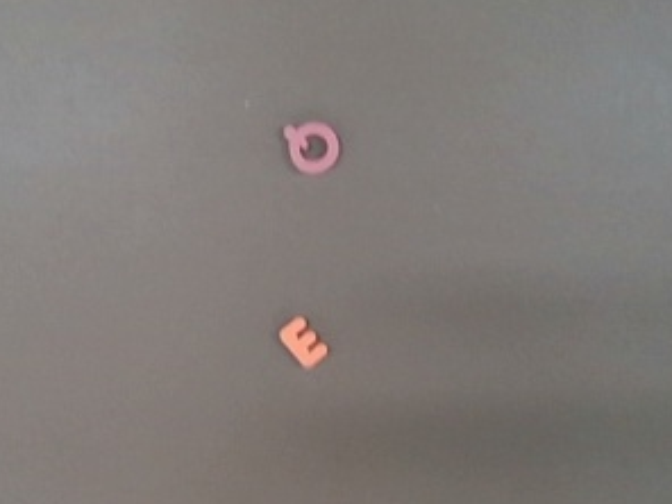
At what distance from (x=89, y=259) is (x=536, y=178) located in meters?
0.305

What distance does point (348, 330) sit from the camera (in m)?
0.611

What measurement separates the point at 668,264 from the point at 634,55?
140 millimetres

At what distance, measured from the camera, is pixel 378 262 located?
610 mm

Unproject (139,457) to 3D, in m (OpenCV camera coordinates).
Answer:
(-0.139, 0.146, 0.603)

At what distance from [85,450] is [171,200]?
187 mm

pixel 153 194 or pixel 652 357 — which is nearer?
pixel 153 194

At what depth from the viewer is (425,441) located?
0.623m

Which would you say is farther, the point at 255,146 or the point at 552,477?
the point at 552,477

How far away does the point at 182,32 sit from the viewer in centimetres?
58.5

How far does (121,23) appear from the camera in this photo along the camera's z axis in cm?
58.0

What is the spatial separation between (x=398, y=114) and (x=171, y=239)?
6.78 inches

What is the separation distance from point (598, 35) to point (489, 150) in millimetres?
100

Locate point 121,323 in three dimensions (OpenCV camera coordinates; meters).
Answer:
(-0.149, 0.049, 0.595)

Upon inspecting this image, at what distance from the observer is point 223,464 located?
61.0 centimetres

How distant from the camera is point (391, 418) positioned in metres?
0.619

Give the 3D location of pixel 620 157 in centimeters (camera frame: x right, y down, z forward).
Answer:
(18.4, -6.0, 62.1)

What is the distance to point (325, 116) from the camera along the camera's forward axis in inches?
23.57

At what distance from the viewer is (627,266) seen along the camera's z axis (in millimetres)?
627

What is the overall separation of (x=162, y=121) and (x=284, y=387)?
0.200m
